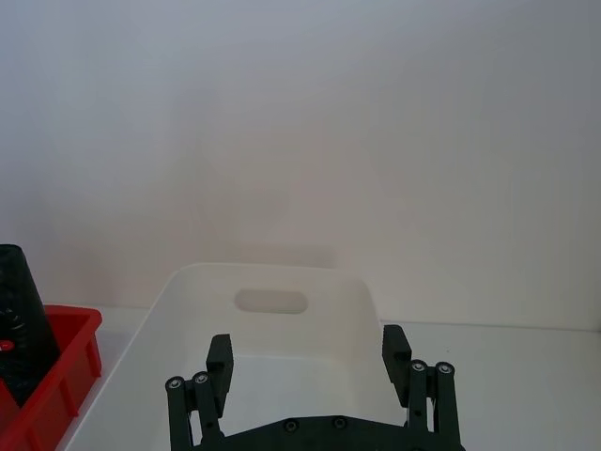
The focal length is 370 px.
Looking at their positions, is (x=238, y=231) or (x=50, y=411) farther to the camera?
(x=238, y=231)

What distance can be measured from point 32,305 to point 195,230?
0.591 feet

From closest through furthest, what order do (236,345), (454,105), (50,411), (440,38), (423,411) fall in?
(423,411), (50,411), (440,38), (454,105), (236,345)

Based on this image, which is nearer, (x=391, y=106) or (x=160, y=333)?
(x=160, y=333)

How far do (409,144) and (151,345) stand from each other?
31.7 centimetres

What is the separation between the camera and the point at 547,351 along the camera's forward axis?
44.9 centimetres

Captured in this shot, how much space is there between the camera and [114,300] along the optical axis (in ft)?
1.600

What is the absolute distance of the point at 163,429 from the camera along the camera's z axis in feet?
1.076

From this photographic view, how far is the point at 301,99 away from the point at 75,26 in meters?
0.225

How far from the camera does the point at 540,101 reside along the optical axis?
37.1cm

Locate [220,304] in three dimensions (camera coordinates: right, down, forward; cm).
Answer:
(-8.5, 8.5, 39.7)

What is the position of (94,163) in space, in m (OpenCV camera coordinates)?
(-0.226, -0.070, 0.406)

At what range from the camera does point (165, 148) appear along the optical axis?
399mm

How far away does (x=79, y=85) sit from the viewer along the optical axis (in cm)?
37.1

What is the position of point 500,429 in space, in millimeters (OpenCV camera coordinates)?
(195, 198, 356)

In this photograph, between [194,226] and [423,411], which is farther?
[194,226]

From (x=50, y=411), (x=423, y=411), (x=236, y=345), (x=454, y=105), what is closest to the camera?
(x=423, y=411)

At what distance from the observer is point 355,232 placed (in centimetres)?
44.1

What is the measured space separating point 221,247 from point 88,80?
224 mm

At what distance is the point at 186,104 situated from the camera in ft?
1.241

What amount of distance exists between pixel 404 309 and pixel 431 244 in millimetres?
101

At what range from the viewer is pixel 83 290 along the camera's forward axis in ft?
1.580

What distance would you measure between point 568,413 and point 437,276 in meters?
0.186
